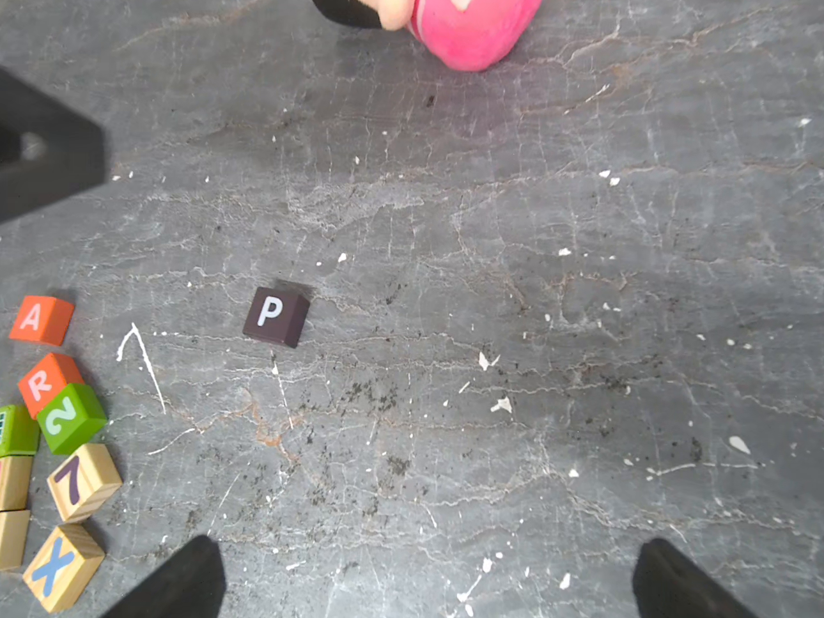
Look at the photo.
Suppose a camera move to centre the green cube at <71, 418> is too large. Which side of centre will the green cube at <71, 418> end up on, left or right? right
Cutting away the image from the bottom up, is the orange block at <42, 319> gone before the green cube at <71, 418>? no
